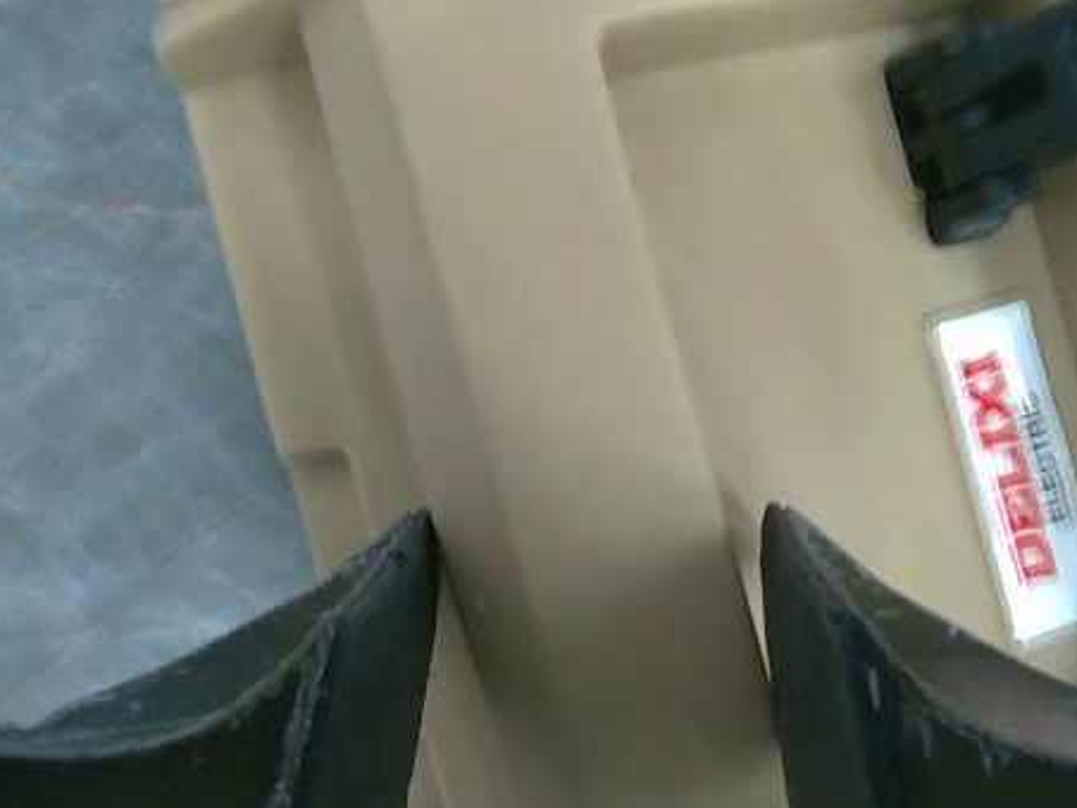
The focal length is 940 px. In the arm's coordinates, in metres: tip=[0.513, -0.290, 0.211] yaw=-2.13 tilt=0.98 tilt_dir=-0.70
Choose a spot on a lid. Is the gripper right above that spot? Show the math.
Lid: at (551, 320)
Going straight down, the gripper lands at: (599, 540)
Gap right in the image ≈ -0.010 m
Gap up in the image ≈ 0.031 m
Image right, in the arm's axes = (cos(yaw), sin(yaw)) = (cos(-2.13), sin(-2.13)) = (-0.531, -0.848)
Image up, in the arm's axes = (-sin(yaw), cos(yaw)) = (0.848, -0.531)
Move = gap right * image right + gap up * image up = -0.010 * (-0.531, -0.848) + 0.031 * (0.848, -0.531) = (0.032, -0.008) m
Goal = tip + move = (0.513, -0.290) + (0.032, -0.008) = (0.545, -0.298) m
Length of the move = sqrt(0.032^2 + (-0.008)^2) = 0.033 m
Lined up (within 0.02 m)? 0.033 >= 0.02, so no
